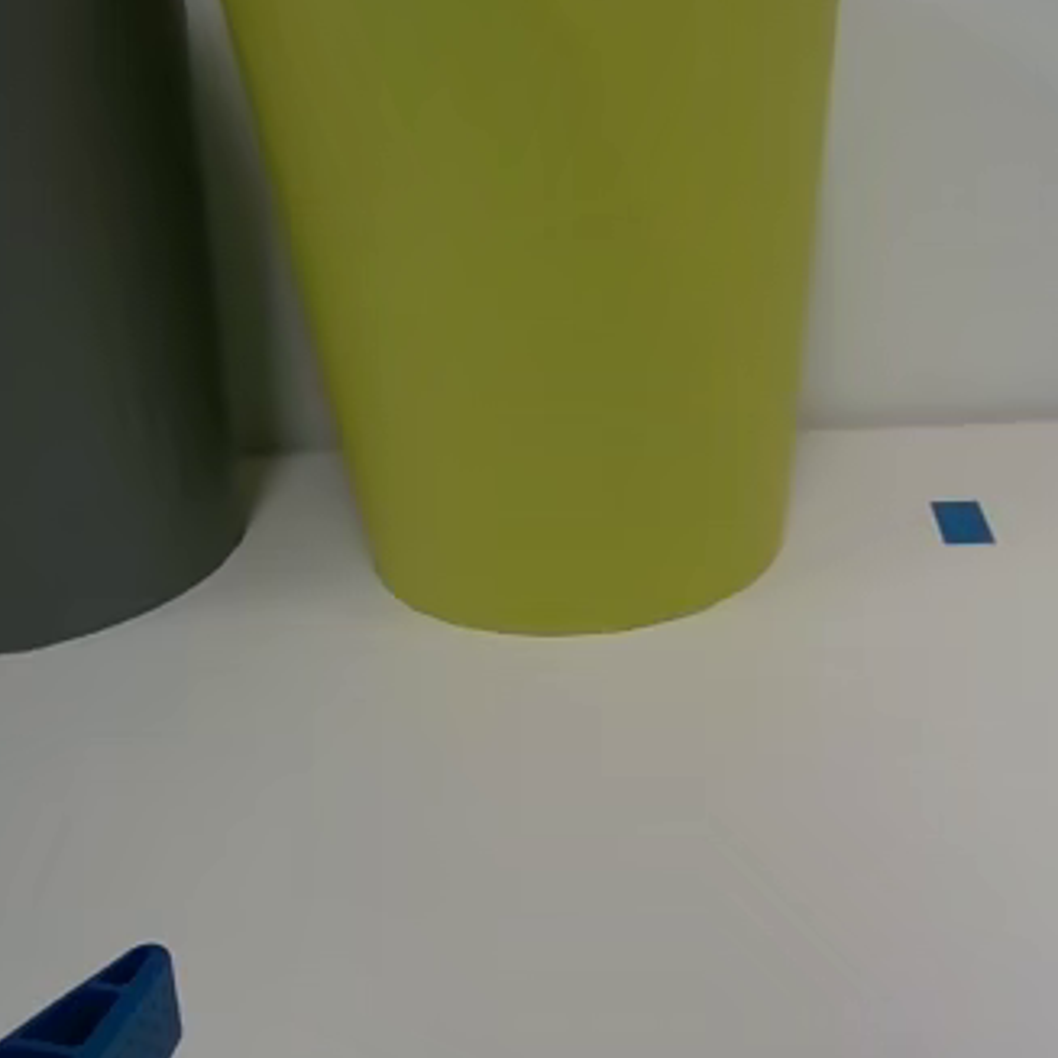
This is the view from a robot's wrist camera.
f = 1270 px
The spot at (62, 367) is 3.7 inches above the work surface.
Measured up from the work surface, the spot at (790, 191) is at 5.4 inches.
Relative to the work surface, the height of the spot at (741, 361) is 3.4 inches.
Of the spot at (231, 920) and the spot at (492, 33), the spot at (492, 33) is higher.
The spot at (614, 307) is 4.4 inches above the work surface.
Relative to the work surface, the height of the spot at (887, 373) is 0.9 inches.
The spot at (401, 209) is 5.6 inches above the work surface.
